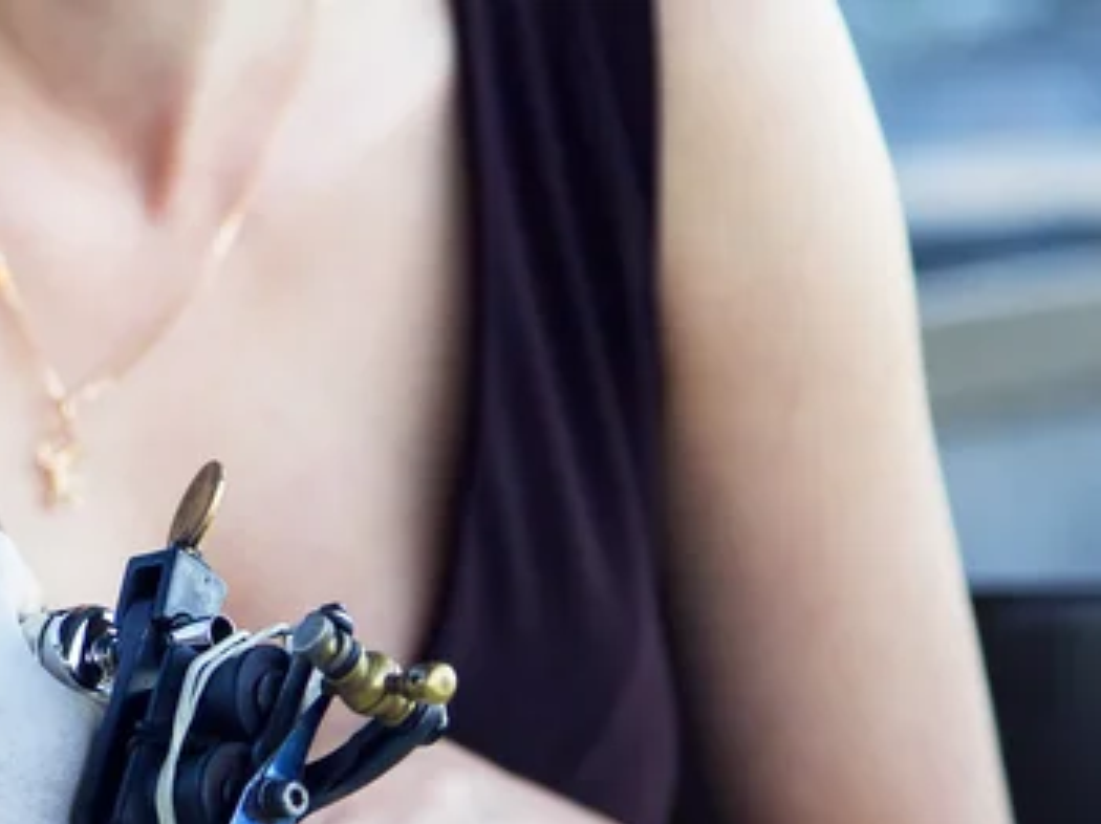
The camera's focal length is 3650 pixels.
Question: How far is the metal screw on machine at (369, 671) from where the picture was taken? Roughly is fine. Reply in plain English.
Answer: I'd estimate 69 centimetres.

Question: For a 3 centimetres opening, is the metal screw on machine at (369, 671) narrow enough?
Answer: yes

